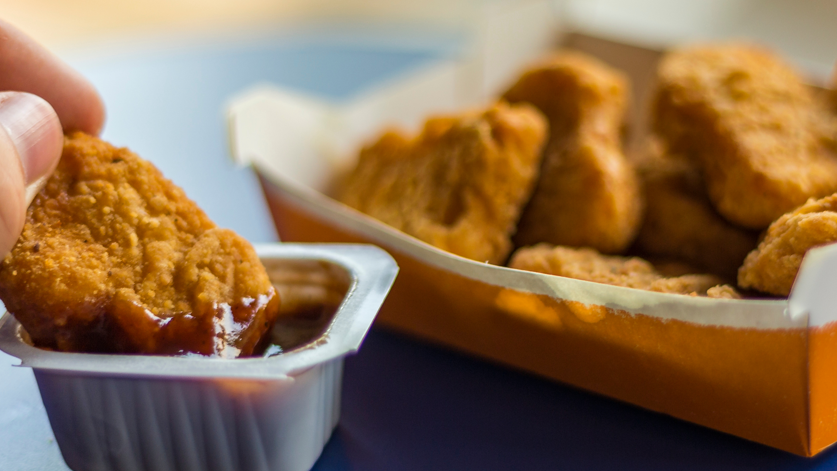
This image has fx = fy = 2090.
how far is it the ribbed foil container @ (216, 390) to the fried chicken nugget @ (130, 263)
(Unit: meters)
It's about 0.027 m.
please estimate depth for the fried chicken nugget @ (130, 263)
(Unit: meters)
0.328 m or so.
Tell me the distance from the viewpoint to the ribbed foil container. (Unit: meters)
About 0.318 m.
